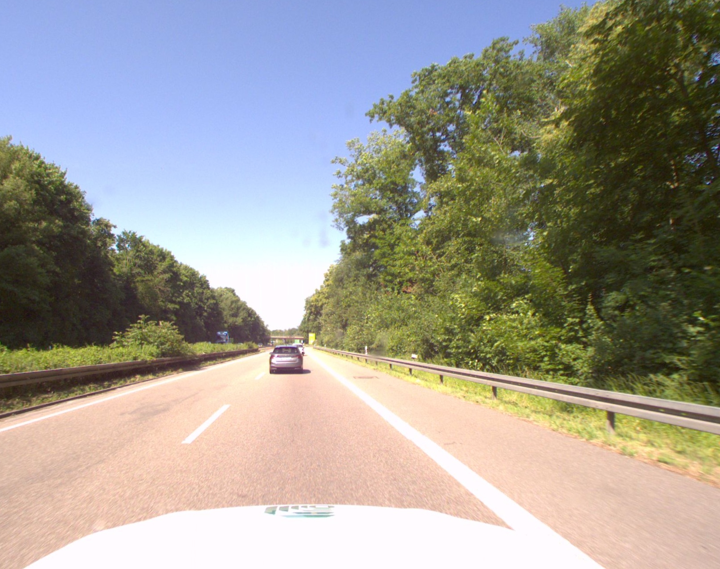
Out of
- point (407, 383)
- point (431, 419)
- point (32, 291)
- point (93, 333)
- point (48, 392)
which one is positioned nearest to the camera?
point (431, 419)

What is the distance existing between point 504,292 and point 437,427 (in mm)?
9230

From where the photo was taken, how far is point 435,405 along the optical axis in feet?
34.3

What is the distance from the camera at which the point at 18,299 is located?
105 feet

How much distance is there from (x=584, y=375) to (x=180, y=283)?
75282 mm

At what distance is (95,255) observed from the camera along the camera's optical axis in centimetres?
4818

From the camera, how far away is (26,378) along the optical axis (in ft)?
32.3

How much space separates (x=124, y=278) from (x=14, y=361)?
54.2m

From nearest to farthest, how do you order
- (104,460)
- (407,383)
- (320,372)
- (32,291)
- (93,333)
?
(104,460) < (407,383) < (320,372) < (32,291) < (93,333)

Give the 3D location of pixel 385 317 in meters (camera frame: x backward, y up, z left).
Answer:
(-34.35, -2.64, -1.76)

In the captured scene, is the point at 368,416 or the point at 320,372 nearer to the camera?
the point at 368,416

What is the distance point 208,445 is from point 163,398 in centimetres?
622

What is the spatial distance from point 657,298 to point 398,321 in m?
23.2

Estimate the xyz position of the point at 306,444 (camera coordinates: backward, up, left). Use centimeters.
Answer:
(-615, -235, 81)

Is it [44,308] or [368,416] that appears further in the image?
[44,308]

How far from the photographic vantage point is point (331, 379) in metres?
17.9

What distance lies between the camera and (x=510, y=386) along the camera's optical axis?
1011 cm

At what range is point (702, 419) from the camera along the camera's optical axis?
5.70 meters

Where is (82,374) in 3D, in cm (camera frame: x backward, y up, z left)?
(-1245, -278, 892)

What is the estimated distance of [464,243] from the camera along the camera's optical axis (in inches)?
1001

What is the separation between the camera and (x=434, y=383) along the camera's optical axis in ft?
50.1

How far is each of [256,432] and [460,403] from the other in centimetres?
560

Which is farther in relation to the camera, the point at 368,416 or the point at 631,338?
the point at 631,338
